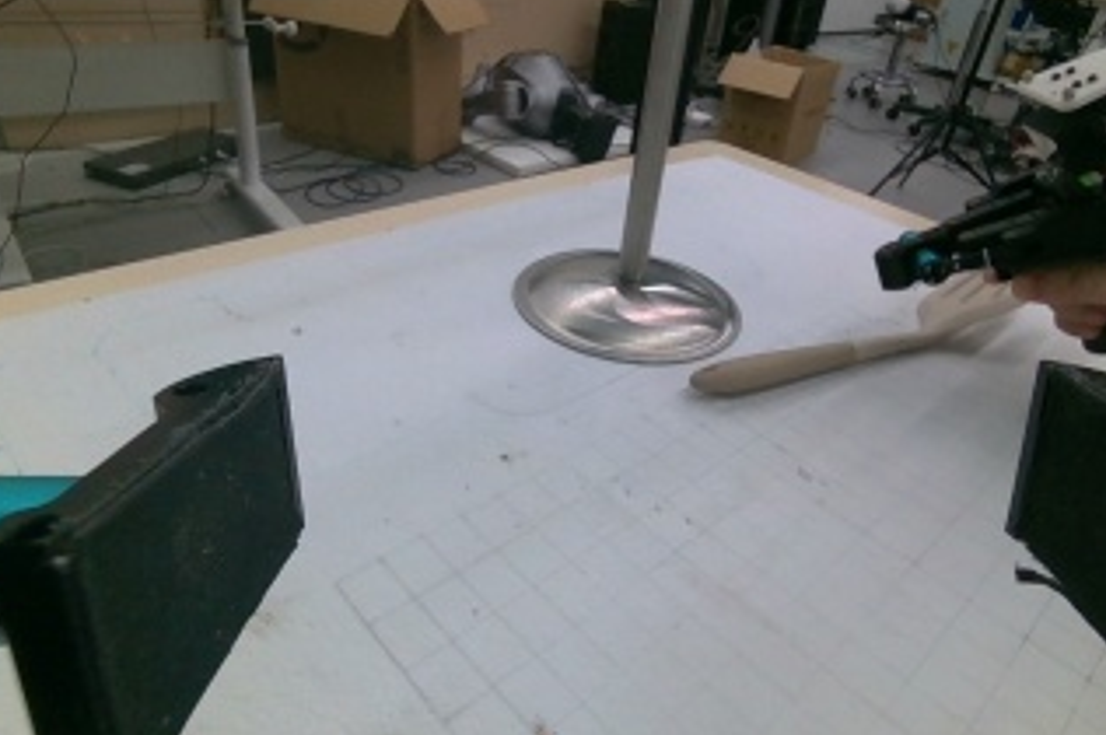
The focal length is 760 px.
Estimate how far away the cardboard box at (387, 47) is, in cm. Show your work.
Actual size: about 55.9 cm
Edges: (278, 47), (460, 47)
Size in pixels = 460 - 278 = 182 px
Depth = focal length * actual size / size in pixels = 760 * 55.9 / 182 = 233.4 cm
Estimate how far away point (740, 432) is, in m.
0.399
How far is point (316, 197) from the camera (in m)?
2.149
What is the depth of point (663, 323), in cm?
47.6
